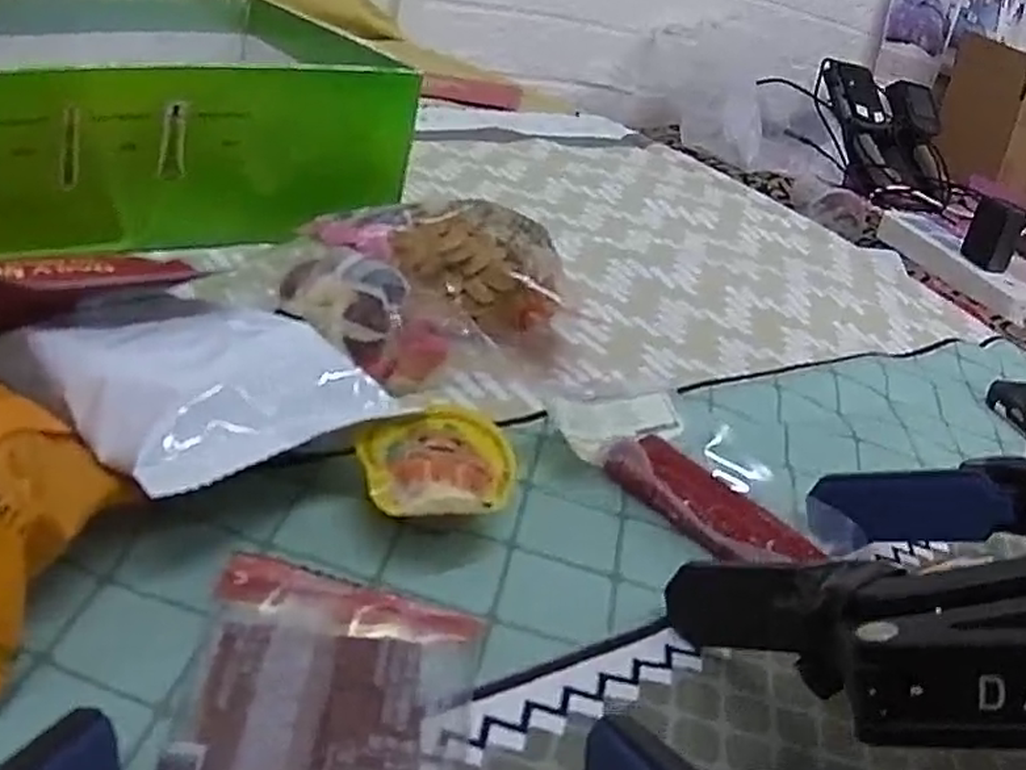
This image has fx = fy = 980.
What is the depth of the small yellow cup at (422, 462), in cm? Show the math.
True size: about 3.8 cm
Edge pixels: (359, 464), (515, 460)
Size in the image = sqrt((515 - 359)^2 + (464 - 460)^2) = 156 px
Depth = focal length * true size / size in the image = 980 * 3.8 / 156 = 23.9 cm
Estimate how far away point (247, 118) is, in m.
0.322
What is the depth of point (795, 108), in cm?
100.4
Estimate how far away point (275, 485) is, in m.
0.232
